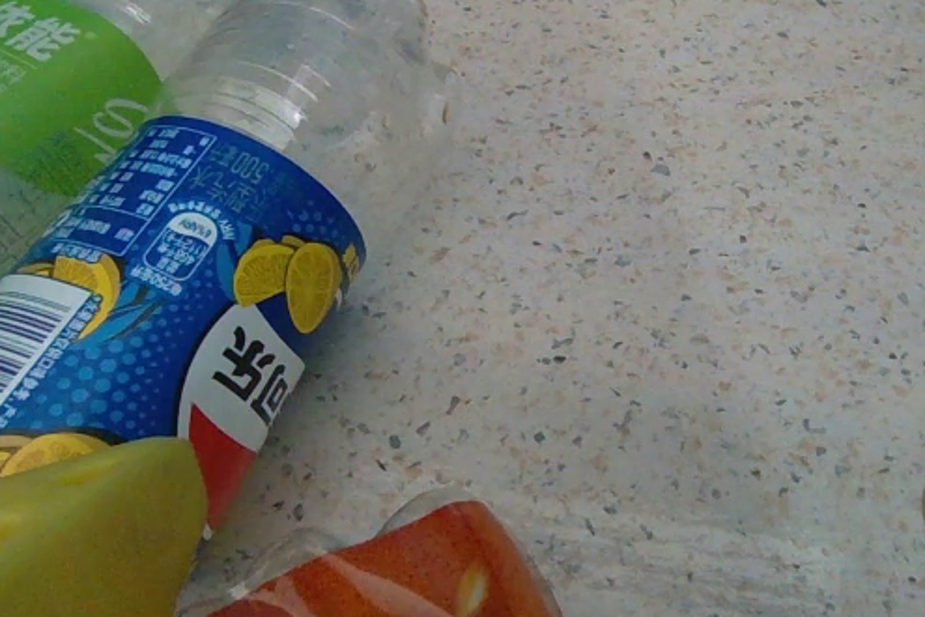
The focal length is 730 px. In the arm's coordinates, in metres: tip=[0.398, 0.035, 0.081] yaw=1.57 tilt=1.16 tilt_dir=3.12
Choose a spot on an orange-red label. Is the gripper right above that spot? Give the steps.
Orange-red label: pixel (398, 588)
Going straight down, the gripper lands at: (547, 598)
Error right in the picture ≈ -0.021 m
Error up in the picture ≈ -0.011 m
Picture right, in the arm's axes = (cos(yaw), sin(yaw)) = (cos(1.57), sin(1.57)) = (0.001, 1.000)
Picture up, in the arm's axes = (-sin(yaw), cos(yaw)) = (-1.000, 0.001)
Move = error right × picture right + error up × picture up = -0.021 × (0.001, 1.000) + (-0.011) × (-1.000, 0.001) = (0.011, -0.021) m
New position = tip + move = (0.398, 0.035) + (0.011, -0.021) = (0.409, 0.014) m
Length of the move = √(0.011² + (-0.021)²) = 0.024 m
Lined up (within 0.02 m)? 0.024 ≥ 0.02, so no
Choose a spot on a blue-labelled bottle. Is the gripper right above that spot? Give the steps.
Blue-labelled bottle: pixel (176, 307)
Going straight down, the gripper lands at: (547, 598)
Error right in the picture ≈ -0.066 m
Error up in the picture ≈ 0.034 m
Picture right, in the arm's axes = (cos(yaw), sin(yaw)) = (cos(1.57), sin(1.57)) = (0.001, 1.000)
Picture up, in the arm's axes = (-sin(yaw), cos(yaw)) = (-1.000, 0.001)
Move = error right × picture right + error up × picture up = -0.066 × (0.001, 1.000) + 0.034 × (-1.000, 0.001) = (-0.034, -0.066) m
New position = tip + move = (0.398, 0.035) + (-0.034, -0.066) = (0.364, -0.031) m
Length of the move = √((-0.034)² + (-0.066)²) = 0.074 m
Lined up (within 0.02 m)? 0.074 ≥ 0.02, so no
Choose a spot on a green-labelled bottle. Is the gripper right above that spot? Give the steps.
Green-labelled bottle: pixel (42, 81)
Going straight down, the gripper lands at: (547, 598)
Error right in the picture ≈ -0.114 m
Error up in the picture ≈ 0.091 m
Picture right, in the arm's axes = (cos(yaw), sin(yaw)) = (cos(1.57), sin(1.57)) = (0.001, 1.000)
Picture up, in the arm's axes = (-sin(yaw), cos(yaw)) = (-1.000, 0.001)
Move = error right × picture right + error up × picture up = -0.114 × (0.001, 1.000) + 0.091 × (-1.000, 0.001) = (-0.091, -0.114) m
New position = tip + move = (0.398, 0.035) + (-0.091, -0.114) = (0.307, -0.079) m
Length of the move = √((-0.091)² + (-0.114)²) = 0.146 m
Lined up (within 0.02 m)? 0.146 ≥ 0.02, so no
